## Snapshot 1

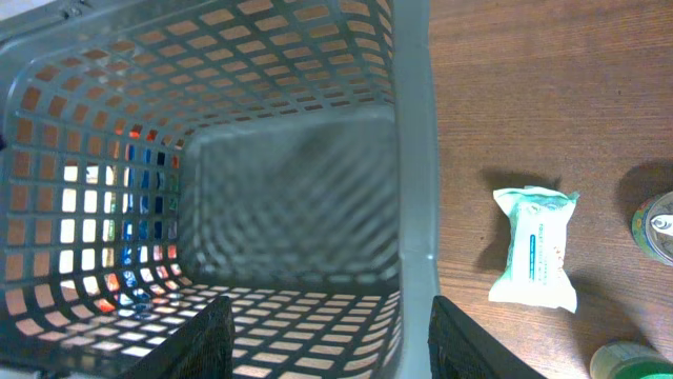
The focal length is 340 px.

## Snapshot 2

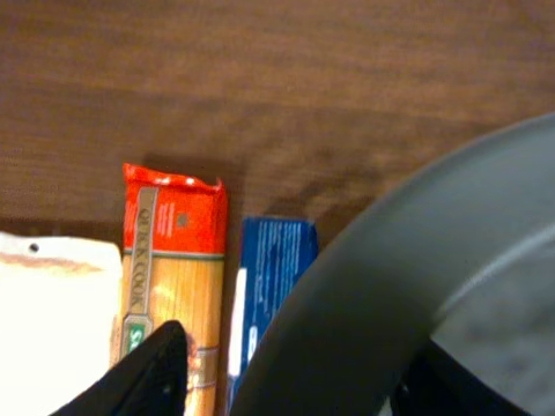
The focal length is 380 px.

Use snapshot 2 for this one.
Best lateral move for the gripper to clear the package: right.
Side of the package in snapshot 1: right.
